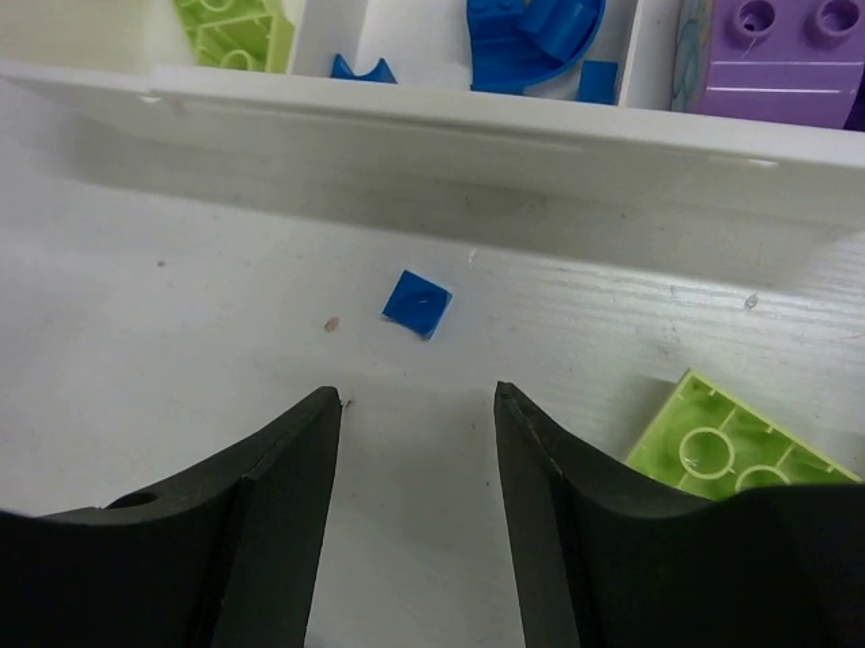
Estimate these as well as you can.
**Question:** From this vantage point, how far off is the loose lime brick @ (x=730, y=446) in millimeters?
**Answer:** 134

**Question:** Tell me the sideways distance I'd have to cover to line up with the loose lime brick @ (x=730, y=446). I need it in millimeters.
**Answer:** right: 80

